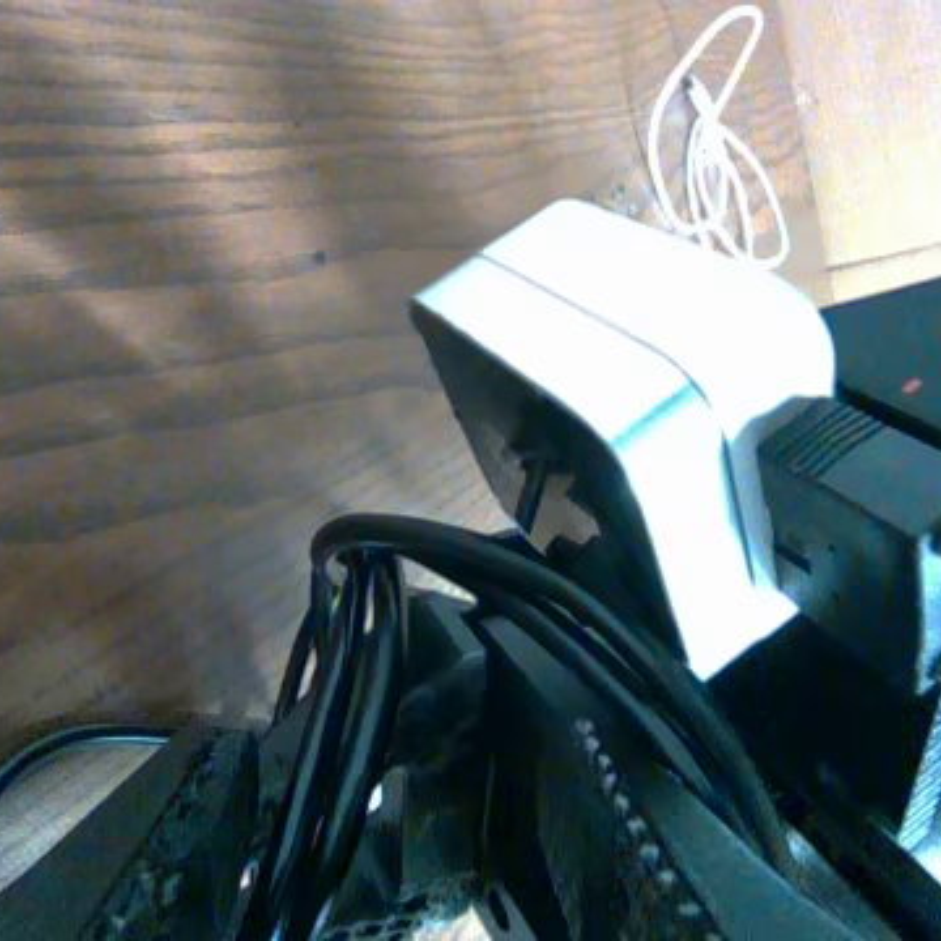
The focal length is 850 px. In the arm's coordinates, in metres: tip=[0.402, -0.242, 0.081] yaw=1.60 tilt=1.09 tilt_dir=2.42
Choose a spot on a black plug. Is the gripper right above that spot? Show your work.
Black plug: at (871, 511)
Where the gripper would land: (390, 771)
Error right in the image ~ 0.012 m
Error up in the image ~ 0.027 m
Image right, in the arm's axes = (cos(yaw), sin(yaw)) = (cos(1.60), sin(1.60)) = (-0.029, 1.000)
Image up, in the arm's axes = (-sin(yaw), cos(yaw)) = (-1.000, -0.029)
Move = error right * image right + error up * image up = 0.012 * (-0.029, 1.000) + 0.027 * (-1.000, -0.029) = (-0.027, 0.011) m
New position = tip + move = (0.402, -0.242) + (-0.027, 0.011) = (0.375, -0.231) m
Distance to move = sqrt((-0.027)**2 + 0.011**2) = 0.029 m
Lined up (within 0.02 m)? 0.029 >= 0.02, so no
